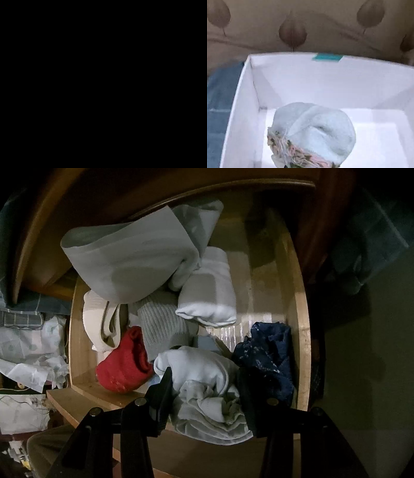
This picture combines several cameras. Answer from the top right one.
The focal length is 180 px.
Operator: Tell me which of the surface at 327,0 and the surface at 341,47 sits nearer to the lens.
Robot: surface at 327,0
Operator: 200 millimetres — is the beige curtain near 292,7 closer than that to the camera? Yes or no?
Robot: no
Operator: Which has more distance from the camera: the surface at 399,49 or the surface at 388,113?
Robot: surface at 399,49
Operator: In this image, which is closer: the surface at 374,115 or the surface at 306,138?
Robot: surface at 306,138
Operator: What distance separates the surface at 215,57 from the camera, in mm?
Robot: 383
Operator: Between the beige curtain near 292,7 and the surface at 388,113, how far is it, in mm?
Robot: 271
